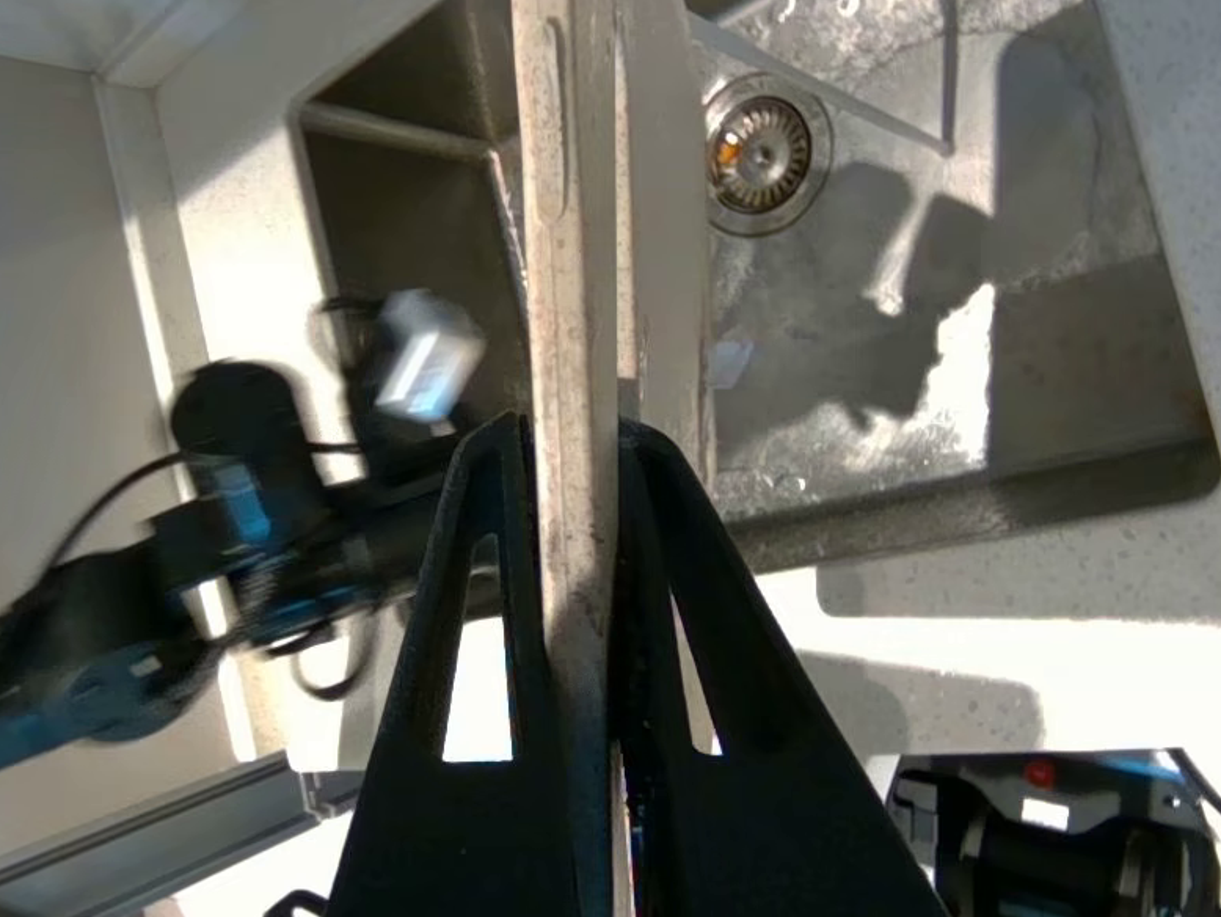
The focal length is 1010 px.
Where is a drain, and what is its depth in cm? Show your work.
Location: (761, 118)
Edge pixels: (767, 75), (770, 231)
Apparent size = sqrt((770 - 767)^2 + (231 - 75)^2) = 156 px
True size ≈ 11.1 cm
Distance = focal length * true size / apparent size = 1010 * 11.1 / 156 = 71.9 cm
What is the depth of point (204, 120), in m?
0.834
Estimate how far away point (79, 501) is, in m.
0.773
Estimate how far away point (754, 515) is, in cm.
74.7
